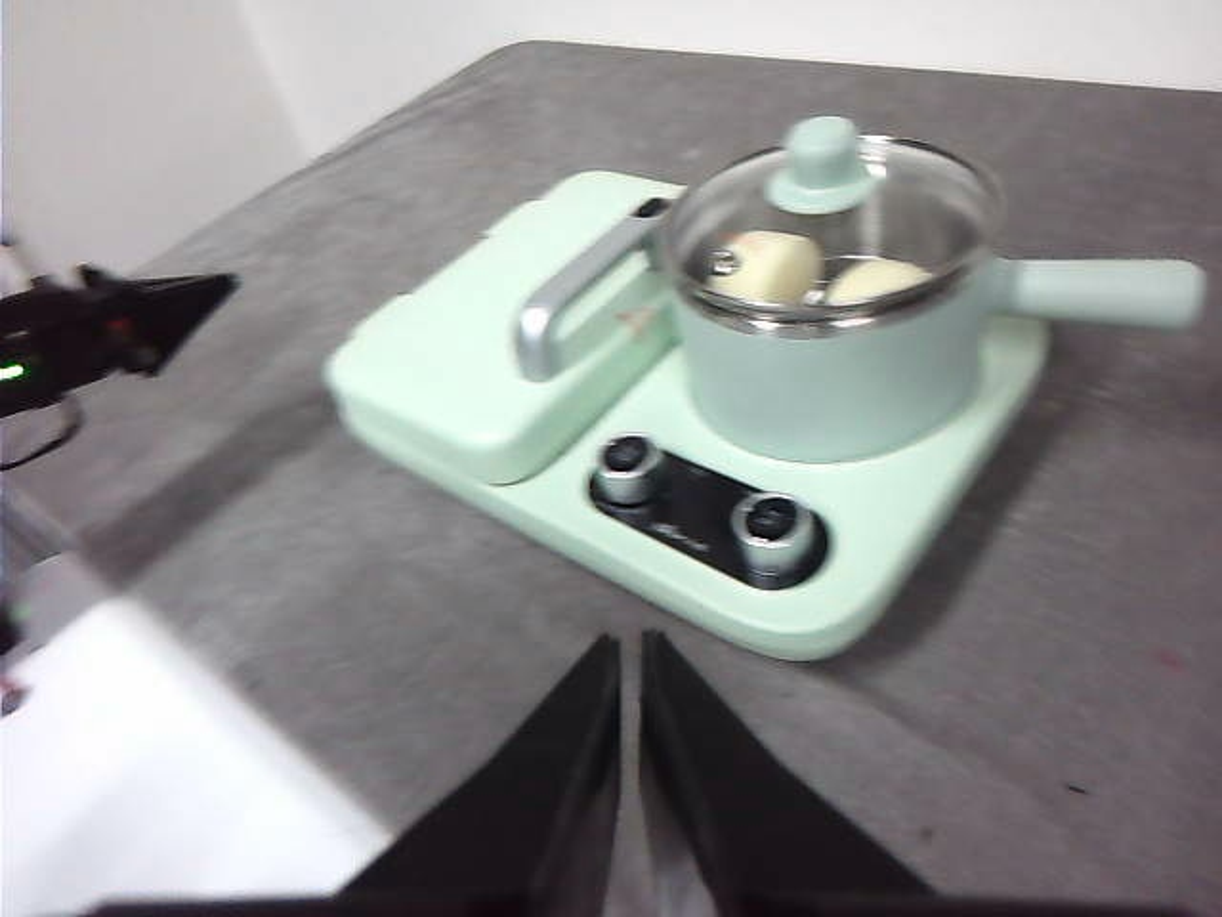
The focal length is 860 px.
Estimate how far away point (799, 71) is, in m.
0.866
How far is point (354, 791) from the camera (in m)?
0.411
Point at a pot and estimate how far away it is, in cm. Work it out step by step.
Pixel: (833, 266)
Opposite edges: (862, 136), (971, 392)
Apparent size = sqrt((971 - 862)^2 + (392 - 136)^2) = 278 px
Actual size: about 14.4 cm
Distance = focal length * actual size / apparent size = 860 * 14.4 / 278 = 44.5 cm
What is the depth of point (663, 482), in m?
0.427
